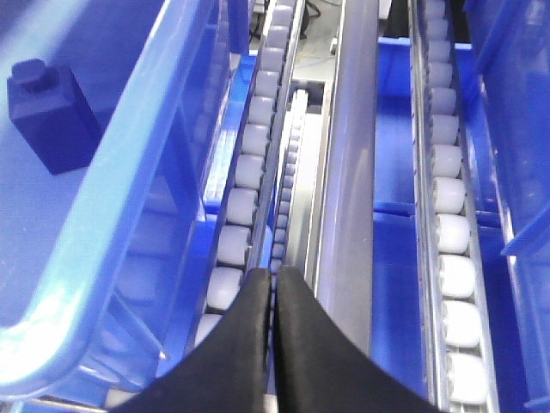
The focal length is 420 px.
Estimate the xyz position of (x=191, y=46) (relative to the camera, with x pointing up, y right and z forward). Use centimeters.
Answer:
(7.2, -4.1, 21.0)

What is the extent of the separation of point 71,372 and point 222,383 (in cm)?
9.8

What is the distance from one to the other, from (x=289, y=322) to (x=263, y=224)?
0.266 m

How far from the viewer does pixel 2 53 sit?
0.433 meters

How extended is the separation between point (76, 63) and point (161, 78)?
291 millimetres

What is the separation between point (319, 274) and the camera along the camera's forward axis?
29.3 cm

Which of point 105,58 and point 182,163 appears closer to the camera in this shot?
point 182,163

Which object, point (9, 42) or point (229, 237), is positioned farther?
point (9, 42)

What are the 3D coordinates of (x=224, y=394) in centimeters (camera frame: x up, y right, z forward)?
(-2.9, -0.7, 6.1)

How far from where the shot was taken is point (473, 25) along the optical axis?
1.473 feet

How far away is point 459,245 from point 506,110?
0.390 feet

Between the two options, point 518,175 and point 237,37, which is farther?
point 237,37

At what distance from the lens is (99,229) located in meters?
0.149

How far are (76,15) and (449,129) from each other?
40.7 centimetres

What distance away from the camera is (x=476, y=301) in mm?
315

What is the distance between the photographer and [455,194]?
0.358 metres

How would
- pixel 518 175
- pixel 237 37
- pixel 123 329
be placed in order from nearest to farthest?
pixel 123 329, pixel 518 175, pixel 237 37

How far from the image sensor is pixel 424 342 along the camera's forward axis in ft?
0.985

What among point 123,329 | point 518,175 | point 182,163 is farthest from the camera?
point 518,175

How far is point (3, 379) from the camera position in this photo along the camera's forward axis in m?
0.125

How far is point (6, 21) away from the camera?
1.514 ft

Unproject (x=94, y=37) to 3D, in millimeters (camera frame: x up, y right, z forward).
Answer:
(162, -188, 448)

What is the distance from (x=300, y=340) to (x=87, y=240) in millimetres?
97
